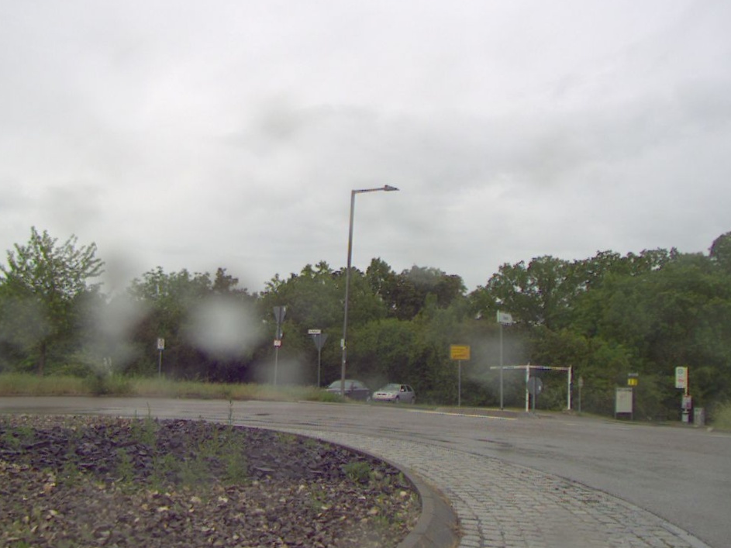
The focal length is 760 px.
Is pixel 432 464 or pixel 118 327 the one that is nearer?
pixel 432 464

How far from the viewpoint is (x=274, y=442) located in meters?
10.0

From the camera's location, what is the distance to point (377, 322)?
58.1 m

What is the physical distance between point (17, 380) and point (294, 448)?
19.1 m

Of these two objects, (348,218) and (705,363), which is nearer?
(348,218)

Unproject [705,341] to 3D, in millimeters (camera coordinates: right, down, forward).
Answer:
(28183, 5672, 70388)

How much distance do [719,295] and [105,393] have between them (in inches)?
2504

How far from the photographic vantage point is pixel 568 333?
57.9 m

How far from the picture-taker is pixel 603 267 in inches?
3142

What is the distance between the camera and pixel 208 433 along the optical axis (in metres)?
9.19

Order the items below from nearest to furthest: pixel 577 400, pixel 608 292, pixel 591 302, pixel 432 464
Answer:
pixel 432 464 < pixel 577 400 < pixel 608 292 < pixel 591 302

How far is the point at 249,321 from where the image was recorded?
6075 cm

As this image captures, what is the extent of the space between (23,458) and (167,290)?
206 ft

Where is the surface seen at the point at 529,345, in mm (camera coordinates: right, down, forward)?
(11324, 4932, 56596)

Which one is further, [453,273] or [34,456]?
[453,273]

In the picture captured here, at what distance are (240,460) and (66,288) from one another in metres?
28.9

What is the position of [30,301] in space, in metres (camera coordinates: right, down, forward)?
(-15.44, 1.17, 33.35)

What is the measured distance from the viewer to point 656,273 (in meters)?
75.7

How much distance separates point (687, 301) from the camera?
73.1 m

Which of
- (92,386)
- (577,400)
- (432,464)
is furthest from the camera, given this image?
(577,400)

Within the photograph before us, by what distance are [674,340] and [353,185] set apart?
5046cm

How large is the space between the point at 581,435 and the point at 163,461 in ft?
27.8

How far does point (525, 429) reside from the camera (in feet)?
48.1
